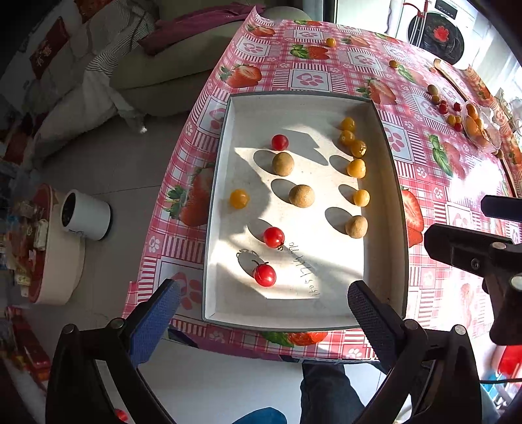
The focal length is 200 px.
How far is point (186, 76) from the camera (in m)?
0.68
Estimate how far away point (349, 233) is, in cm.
19.8
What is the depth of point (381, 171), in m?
0.22
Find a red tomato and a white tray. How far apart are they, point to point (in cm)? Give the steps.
Red tomato: pixel (272, 236), depth ≈ 20.2 cm
White tray: pixel (330, 259), depth ≈ 20.6 cm
Difference across the image ≈ 6.8 cm
Depth difference = 20.6 - 20.2 = 0.4 cm
Straight-line distance = sqrt(difference across the image^2 + depth difference^2) = sqrt(6.8^2 + 0.4^2) = 6.8 cm
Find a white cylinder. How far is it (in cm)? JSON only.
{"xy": [89, 217], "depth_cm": 75.2}
